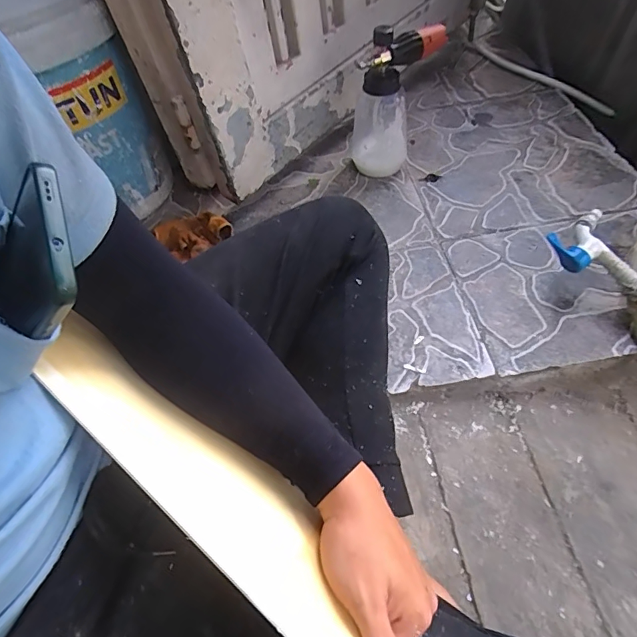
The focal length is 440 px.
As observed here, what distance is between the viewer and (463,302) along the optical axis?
67.7 cm

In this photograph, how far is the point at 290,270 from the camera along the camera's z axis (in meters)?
0.54

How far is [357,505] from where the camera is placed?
1.060 ft

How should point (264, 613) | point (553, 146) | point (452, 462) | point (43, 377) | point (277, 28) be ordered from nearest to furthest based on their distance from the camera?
point (264, 613)
point (43, 377)
point (452, 462)
point (277, 28)
point (553, 146)

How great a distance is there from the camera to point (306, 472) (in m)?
0.34

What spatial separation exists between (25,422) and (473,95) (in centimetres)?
108.8

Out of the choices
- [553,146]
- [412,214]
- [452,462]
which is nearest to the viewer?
[452,462]

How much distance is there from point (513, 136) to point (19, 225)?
3.076 feet

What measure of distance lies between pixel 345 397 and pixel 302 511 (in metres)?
0.17

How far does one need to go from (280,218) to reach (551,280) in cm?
43.1

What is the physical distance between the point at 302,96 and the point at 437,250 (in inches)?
14.23

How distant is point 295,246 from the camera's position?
547mm

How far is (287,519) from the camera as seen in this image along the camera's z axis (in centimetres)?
33.6

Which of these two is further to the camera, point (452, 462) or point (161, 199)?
point (161, 199)

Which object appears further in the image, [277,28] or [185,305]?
[277,28]

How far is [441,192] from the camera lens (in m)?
0.83

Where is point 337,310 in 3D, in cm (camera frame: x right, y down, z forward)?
(2.3, -1.0, 52.8)

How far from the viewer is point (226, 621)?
33.4 centimetres

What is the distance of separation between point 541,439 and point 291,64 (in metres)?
0.69

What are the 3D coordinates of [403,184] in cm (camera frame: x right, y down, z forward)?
(16.5, -26.0, 85.8)

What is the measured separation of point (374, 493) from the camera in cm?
33.9

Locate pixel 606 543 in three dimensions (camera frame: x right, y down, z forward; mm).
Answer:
(343, 268, 526)

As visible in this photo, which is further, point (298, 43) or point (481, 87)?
point (481, 87)
